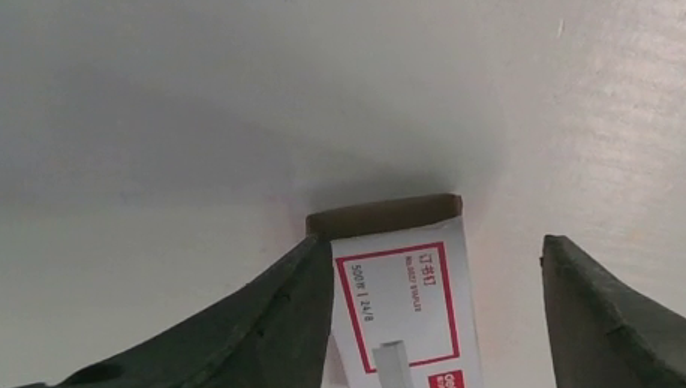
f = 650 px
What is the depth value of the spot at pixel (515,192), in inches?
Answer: Approx. 6 inches
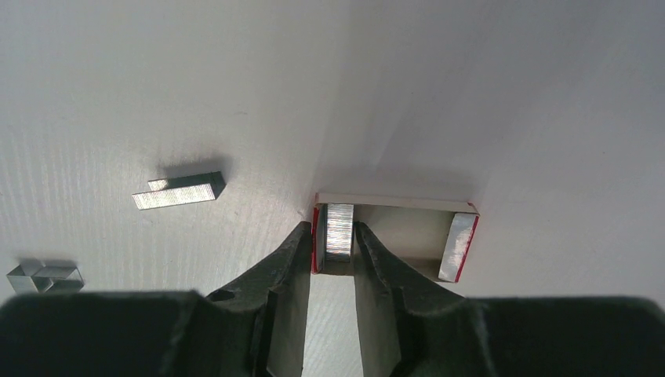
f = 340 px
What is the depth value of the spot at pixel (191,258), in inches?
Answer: Approx. 7 inches
